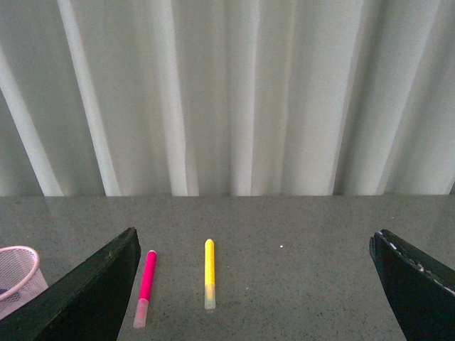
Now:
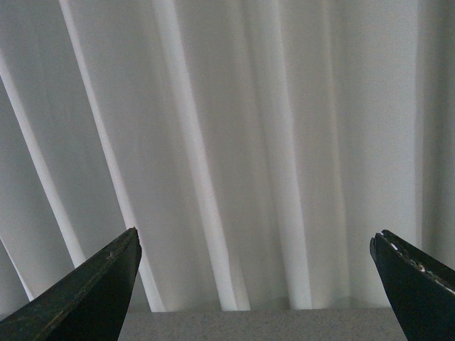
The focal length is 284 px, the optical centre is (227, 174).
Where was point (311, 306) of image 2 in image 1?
[250, 192]
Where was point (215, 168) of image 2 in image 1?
[184, 59]
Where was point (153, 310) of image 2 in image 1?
[108, 194]
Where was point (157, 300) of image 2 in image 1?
[114, 187]
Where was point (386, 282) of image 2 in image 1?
on the gripper
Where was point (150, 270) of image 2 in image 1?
[111, 154]
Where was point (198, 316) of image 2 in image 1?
[153, 199]
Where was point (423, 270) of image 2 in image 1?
on the gripper
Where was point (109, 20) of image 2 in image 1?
out of view
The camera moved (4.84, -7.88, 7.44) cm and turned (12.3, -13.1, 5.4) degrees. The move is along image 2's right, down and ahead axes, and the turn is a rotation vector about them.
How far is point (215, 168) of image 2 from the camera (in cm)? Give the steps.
In image 1: (184, 59)
Lens distortion: small
Without the rotation = (184, 59) rotated by (-12.3, 13.1, -5.4) degrees = (243, 127)
Disparity in y = 127 − 168 = -41 px
Pixels from centre = 127 − 174 = -47 px
Depth = (focal length × move down − pixels from centre × move ahead) ÷ disparity = (284 × (-7.88) − (-47) × 7.44) ÷ (-41) = (-2237.92 − (-349.68)) ÷ (-41) = -1888.24 ÷ (-41) = 46.1 cm
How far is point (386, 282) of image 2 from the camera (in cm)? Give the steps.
In image 1: it moves with the camera, so can't triangulate
Depth by eye ≈ 9.1 cm
